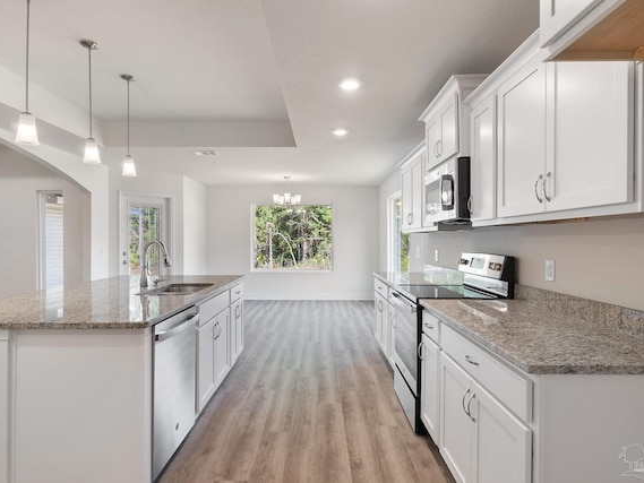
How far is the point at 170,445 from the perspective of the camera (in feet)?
6.51

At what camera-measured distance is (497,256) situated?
7.98 ft

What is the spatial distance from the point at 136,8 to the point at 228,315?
233cm

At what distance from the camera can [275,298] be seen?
24.7ft

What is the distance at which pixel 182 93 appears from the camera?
351 centimetres

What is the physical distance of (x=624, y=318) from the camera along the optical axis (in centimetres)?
145

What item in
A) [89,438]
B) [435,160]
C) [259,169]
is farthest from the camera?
[259,169]

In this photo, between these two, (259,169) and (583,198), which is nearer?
(583,198)

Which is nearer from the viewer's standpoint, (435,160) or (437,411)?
(437,411)

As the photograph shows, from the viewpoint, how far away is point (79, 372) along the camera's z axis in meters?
1.70

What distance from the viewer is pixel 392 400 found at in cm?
286

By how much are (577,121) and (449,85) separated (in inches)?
43.9

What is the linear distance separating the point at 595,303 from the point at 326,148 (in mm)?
3356

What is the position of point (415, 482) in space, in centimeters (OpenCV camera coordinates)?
(50, 128, 191)

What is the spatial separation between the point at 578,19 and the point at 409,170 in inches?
111

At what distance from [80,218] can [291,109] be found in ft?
14.1

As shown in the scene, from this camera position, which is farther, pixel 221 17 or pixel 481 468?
pixel 221 17

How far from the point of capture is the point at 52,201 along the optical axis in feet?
18.5

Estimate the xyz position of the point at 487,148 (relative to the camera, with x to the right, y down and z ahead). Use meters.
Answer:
(0.93, -0.52, 2.02)

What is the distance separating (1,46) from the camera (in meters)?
2.69

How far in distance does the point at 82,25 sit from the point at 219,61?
0.92 metres

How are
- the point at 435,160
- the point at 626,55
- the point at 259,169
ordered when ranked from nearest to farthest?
1. the point at 626,55
2. the point at 435,160
3. the point at 259,169

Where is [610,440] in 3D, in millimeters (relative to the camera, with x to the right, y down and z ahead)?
(866, 598, 1084)
